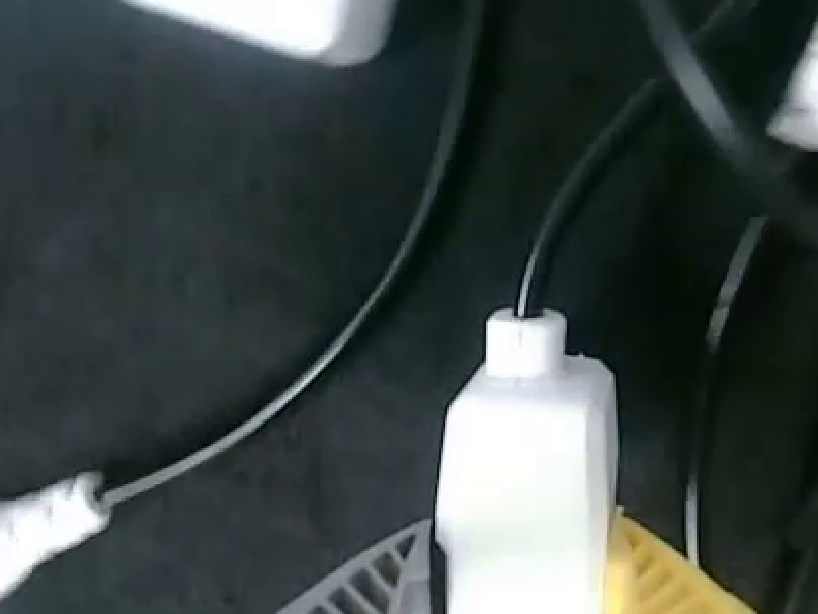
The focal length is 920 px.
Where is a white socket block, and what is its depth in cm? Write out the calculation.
Location: (527, 465)
Opposite edges: (437, 530), (607, 543)
Size in the image = sqrt((607 - 437)^2 + (543 - 530)^2) = 170 px
True size: about 2.1 cm
Depth = focal length * true size / size in the image = 920 * 2.1 / 170 = 11.4 cm
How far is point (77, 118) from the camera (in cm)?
13.9
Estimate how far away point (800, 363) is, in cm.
13.3
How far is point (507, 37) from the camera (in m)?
0.127
